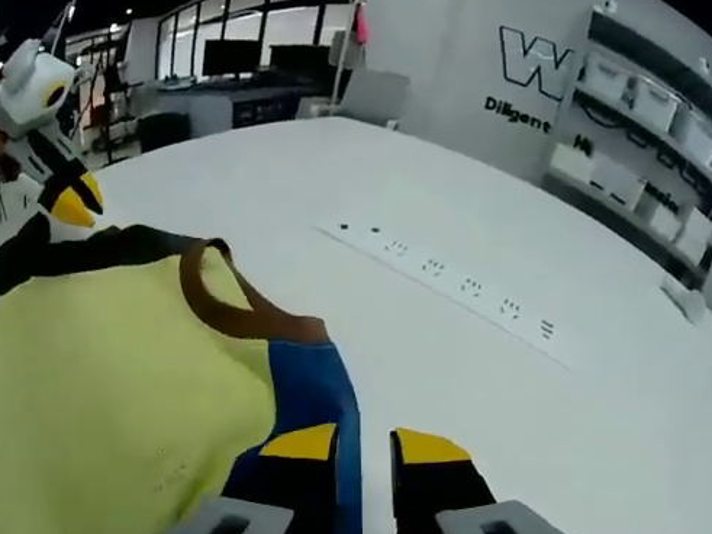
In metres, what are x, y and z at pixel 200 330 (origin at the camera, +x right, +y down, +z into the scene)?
(-0.101, 0.040, 0.178)

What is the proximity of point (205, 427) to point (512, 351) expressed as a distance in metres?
0.223

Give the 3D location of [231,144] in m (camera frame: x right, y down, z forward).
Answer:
(-0.250, -0.251, 0.547)

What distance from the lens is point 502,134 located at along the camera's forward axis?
201.4 centimetres

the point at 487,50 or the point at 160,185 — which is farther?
the point at 487,50

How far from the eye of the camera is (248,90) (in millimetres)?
1730

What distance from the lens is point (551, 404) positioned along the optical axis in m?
0.176

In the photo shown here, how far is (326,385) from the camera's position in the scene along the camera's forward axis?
15.4 centimetres

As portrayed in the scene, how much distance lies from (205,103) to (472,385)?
7.761ft

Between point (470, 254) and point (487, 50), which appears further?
point (487, 50)

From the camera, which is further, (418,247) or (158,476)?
(418,247)

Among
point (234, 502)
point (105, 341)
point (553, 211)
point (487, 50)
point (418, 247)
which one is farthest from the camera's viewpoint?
point (487, 50)

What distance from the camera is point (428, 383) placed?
18.3 cm

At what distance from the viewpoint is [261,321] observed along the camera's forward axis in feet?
0.584

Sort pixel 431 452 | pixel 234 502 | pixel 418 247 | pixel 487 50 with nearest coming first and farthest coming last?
pixel 234 502, pixel 431 452, pixel 418 247, pixel 487 50

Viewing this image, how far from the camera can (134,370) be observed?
0.145 metres

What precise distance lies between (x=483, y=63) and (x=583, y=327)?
238.8 cm

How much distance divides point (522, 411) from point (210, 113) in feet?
7.653

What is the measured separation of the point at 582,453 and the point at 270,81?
243.6 cm

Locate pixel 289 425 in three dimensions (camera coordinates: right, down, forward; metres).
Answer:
(-0.035, 0.082, 0.141)

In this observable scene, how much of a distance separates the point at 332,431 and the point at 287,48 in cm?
389.0

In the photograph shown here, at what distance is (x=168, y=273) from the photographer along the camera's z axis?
0.681ft

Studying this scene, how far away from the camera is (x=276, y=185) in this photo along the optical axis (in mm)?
395
